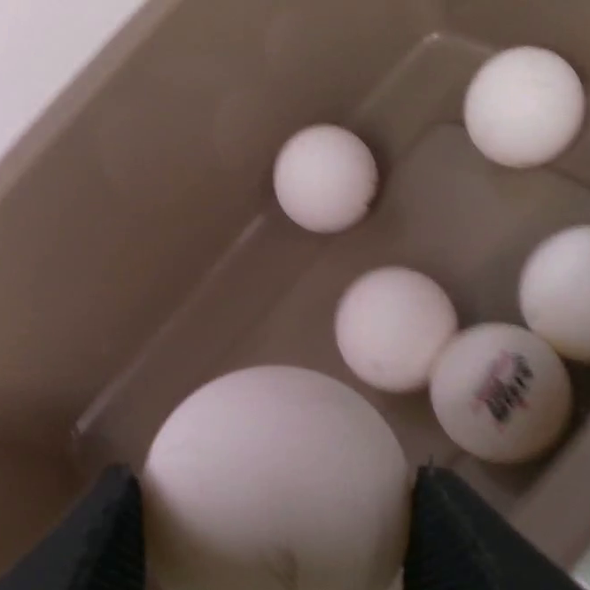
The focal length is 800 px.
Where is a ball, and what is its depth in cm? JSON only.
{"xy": [275, 470], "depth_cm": 10.2}
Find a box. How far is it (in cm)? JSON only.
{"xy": [118, 277], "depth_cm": 32.5}
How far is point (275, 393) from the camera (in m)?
0.11
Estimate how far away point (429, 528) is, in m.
0.10
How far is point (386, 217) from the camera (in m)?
0.32
